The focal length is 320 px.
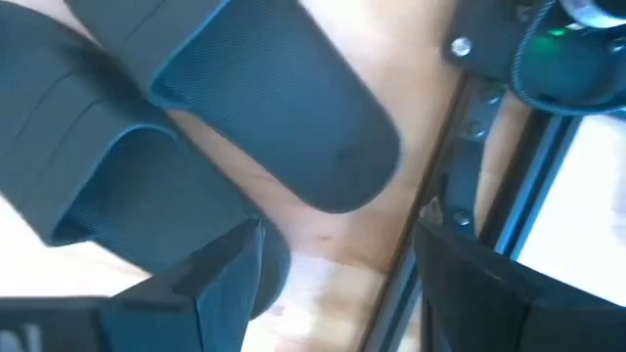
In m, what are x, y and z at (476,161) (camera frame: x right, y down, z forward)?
(0.097, -0.008, 0.183)

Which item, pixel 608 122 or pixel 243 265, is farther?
pixel 608 122

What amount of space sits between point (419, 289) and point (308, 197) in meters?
0.10

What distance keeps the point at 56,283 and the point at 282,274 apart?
6.93 inches

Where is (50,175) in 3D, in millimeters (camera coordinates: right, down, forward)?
(-134, 0, 159)

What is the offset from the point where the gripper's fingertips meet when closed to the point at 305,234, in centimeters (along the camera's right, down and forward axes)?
(-1.5, 2.5, 11.9)

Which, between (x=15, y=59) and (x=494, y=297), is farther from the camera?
(x=15, y=59)

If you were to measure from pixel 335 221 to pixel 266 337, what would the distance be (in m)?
0.11

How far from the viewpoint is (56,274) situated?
23.8cm

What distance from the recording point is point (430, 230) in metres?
0.09

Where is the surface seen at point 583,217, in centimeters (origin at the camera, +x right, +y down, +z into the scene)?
(19.4, 3.1, 22.2)

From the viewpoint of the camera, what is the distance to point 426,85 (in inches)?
8.05

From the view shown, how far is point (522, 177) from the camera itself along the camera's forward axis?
199mm

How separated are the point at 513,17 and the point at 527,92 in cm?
4.1

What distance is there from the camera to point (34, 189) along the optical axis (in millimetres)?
161

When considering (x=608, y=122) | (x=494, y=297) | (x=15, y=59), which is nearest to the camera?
(x=494, y=297)

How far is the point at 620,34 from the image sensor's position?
171 millimetres

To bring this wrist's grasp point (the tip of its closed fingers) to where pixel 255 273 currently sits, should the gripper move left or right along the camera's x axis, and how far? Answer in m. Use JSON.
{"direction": "left", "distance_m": 0.025}

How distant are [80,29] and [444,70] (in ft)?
0.77

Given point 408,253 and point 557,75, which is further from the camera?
point 408,253

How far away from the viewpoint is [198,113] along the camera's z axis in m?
0.20

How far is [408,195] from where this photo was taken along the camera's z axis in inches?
8.73

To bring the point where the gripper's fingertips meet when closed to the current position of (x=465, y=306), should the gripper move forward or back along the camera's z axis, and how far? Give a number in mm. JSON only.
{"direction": "back", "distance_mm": 35}

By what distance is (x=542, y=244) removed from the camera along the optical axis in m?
0.23

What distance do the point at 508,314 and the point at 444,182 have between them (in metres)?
0.13

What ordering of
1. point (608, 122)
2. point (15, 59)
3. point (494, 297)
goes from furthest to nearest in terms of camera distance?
point (608, 122) > point (15, 59) > point (494, 297)

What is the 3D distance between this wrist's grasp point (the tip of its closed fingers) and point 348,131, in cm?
10.7
